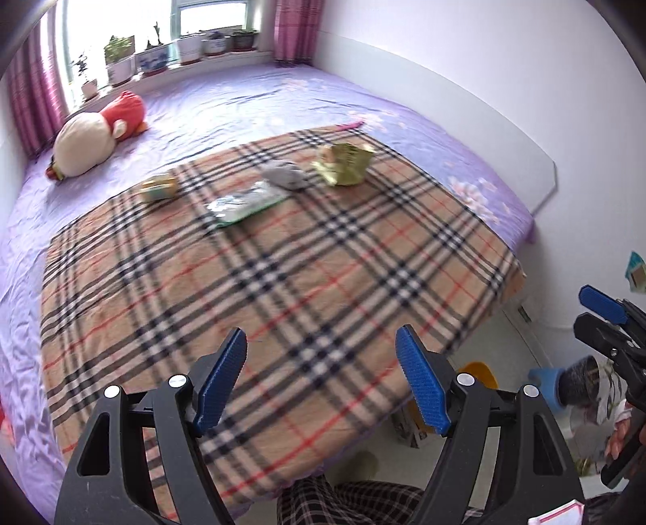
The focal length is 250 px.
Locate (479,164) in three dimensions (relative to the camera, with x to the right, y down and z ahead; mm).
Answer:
(730, -466, 909)

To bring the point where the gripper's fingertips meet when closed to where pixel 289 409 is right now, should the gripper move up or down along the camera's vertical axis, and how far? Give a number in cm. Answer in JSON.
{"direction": "down", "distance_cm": 6.5}

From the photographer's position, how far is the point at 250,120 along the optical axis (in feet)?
2.896

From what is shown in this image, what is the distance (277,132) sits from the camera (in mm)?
844

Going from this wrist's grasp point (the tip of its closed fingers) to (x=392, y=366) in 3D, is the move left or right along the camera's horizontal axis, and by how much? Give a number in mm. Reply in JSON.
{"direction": "right", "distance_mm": 55}

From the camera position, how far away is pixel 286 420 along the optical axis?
5.71 inches

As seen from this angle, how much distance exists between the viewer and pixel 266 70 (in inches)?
50.72

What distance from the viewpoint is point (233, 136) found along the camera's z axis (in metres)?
0.794

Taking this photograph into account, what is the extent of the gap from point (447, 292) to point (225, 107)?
3.997ft

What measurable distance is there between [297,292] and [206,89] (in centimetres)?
149.2

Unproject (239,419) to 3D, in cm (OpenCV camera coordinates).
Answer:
(-5.7, 10.6, 14.1)

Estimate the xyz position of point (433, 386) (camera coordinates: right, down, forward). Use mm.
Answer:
(38, 41, 72)

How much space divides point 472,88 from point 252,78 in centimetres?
126.4

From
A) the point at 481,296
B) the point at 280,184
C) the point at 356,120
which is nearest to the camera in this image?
the point at 481,296

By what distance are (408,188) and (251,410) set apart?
1.034ft

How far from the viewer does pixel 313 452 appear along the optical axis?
133 millimetres

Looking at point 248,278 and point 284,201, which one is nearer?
point 248,278

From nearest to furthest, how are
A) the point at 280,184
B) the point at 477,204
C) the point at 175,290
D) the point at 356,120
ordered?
the point at 175,290, the point at 280,184, the point at 477,204, the point at 356,120

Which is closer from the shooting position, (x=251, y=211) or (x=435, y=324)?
(x=435, y=324)

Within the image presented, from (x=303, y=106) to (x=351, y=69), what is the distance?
0.611m

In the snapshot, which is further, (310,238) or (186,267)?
(310,238)

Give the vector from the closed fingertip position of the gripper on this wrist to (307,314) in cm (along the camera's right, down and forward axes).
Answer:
(-1.1, 0.4, 6.4)

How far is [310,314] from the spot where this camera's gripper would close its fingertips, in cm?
6.5

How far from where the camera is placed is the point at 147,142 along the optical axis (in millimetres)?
738

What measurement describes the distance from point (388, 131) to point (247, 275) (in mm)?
1031

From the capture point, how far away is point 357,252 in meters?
0.238

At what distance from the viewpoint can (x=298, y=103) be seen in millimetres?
1042
